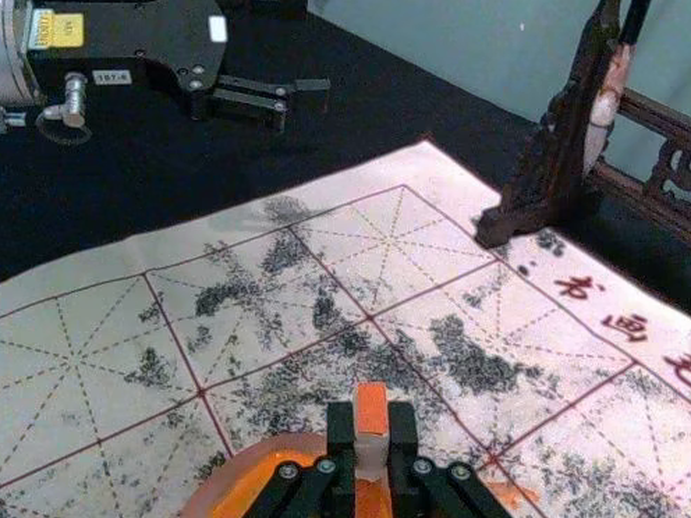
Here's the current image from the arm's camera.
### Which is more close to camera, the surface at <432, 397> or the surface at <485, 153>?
The surface at <432, 397>, it seems.

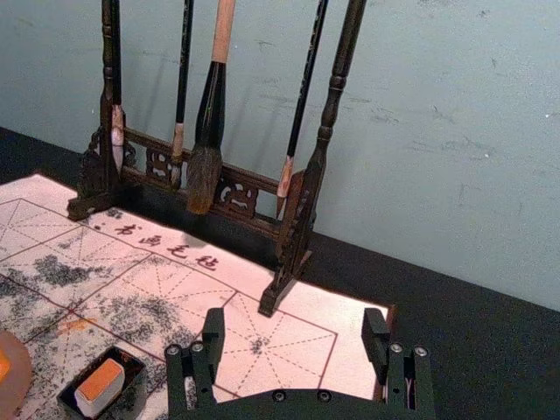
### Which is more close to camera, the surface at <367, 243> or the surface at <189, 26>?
The surface at <189, 26>, it seems.

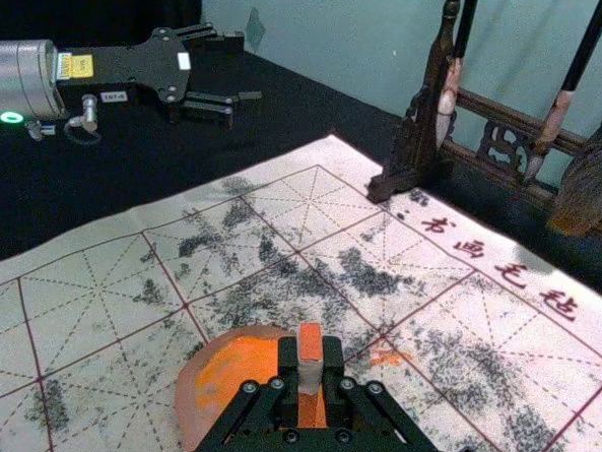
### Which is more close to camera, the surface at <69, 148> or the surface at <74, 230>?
The surface at <74, 230>, it seems.

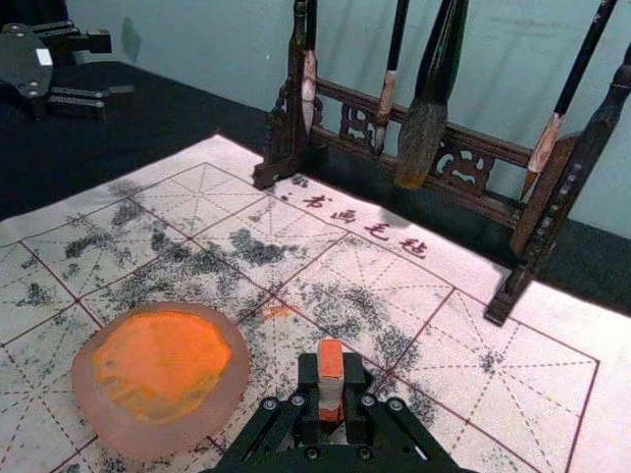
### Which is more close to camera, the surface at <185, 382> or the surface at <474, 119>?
The surface at <185, 382>, it seems.

